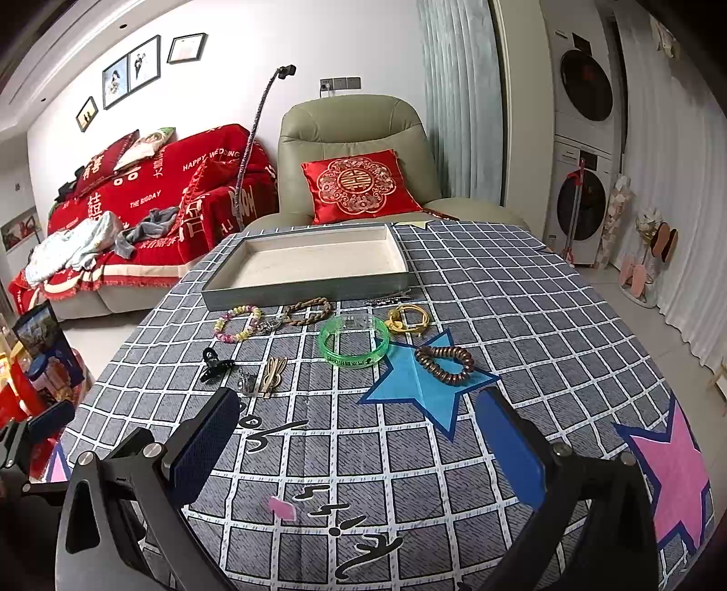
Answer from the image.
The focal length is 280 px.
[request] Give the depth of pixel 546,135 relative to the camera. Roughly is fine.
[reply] The range from the camera to pixel 546,135 is 85 cm.
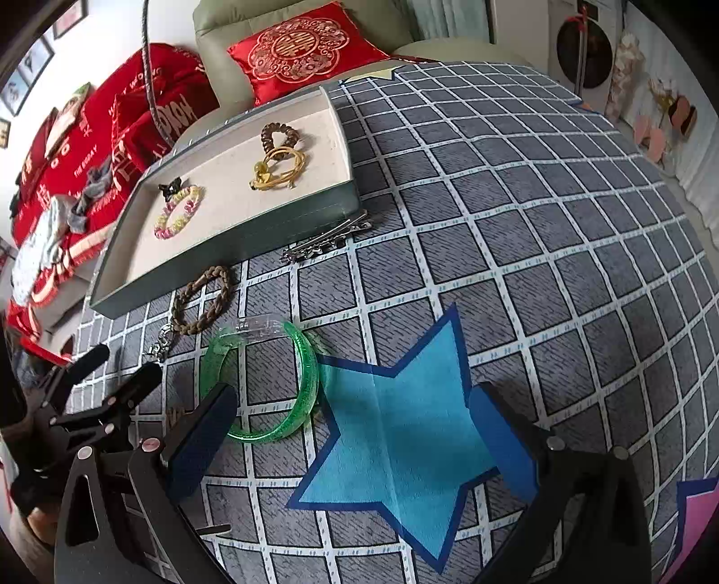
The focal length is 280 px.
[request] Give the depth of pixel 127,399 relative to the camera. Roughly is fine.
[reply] The range from the camera to pixel 127,399 is 12 cm.
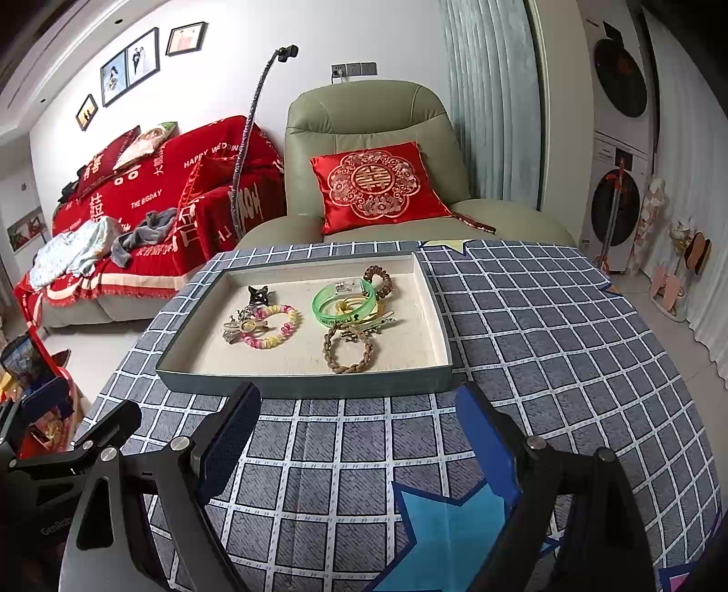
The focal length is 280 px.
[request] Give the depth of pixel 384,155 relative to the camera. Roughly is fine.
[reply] The range from the camera to pixel 384,155 is 90 cm.
